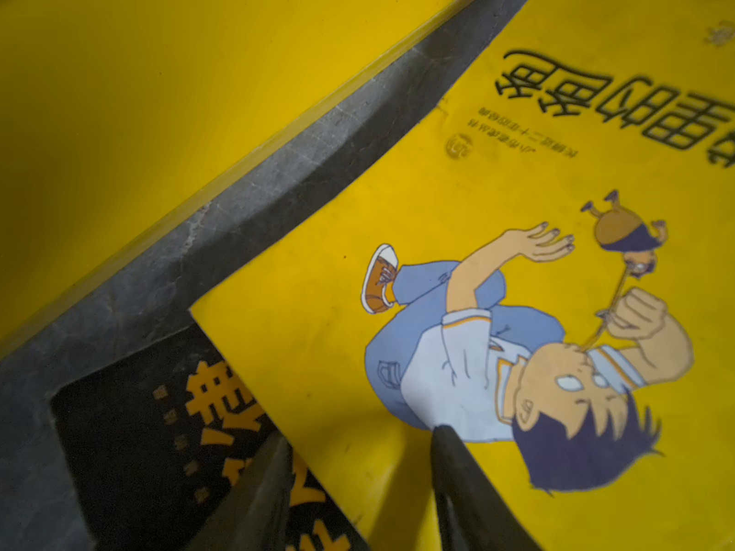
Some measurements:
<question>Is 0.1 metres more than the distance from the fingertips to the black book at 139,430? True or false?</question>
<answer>True.</answer>
